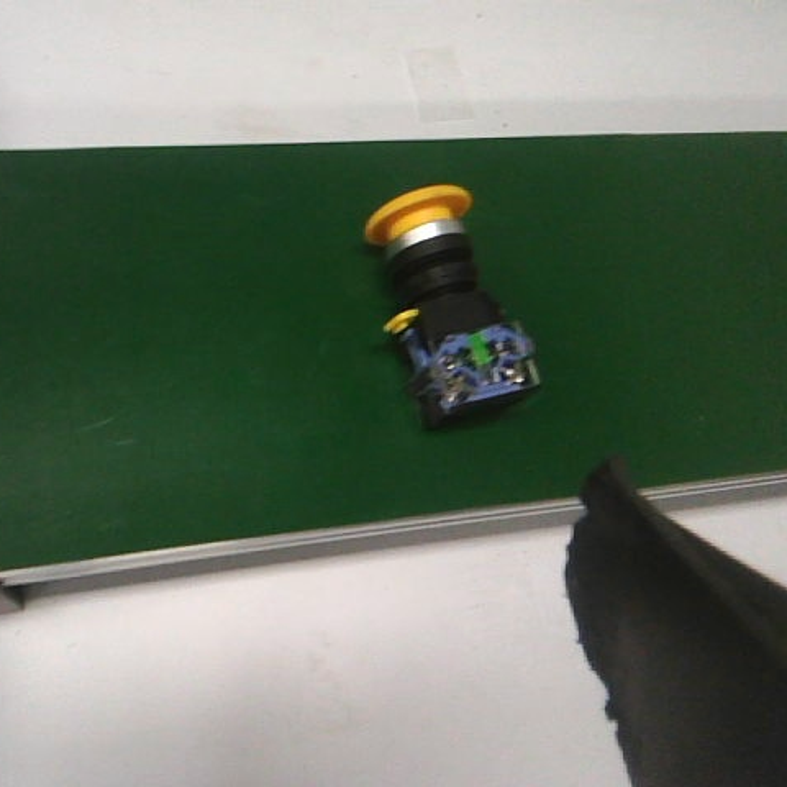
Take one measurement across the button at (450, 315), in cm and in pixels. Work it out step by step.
Actual size ≈ 8.2 cm
Opposite edges: (402, 194), (488, 408)
Size in pixels = √((488 − 402)² + (408 − 194)²) = 231 px
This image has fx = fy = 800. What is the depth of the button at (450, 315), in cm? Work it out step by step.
Distance = focal length × actual size ÷ size in pixels = 800 × 8.2 ÷ 231 = 28.4 cm
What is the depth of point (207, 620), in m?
0.311
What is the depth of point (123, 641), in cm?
30.4
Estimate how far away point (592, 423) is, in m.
0.293
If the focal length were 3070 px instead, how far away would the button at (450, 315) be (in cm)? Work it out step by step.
Distance = focal length × actual size ÷ size in pixels = 3070 × 8.2 ÷ 231 = 109.0 cm
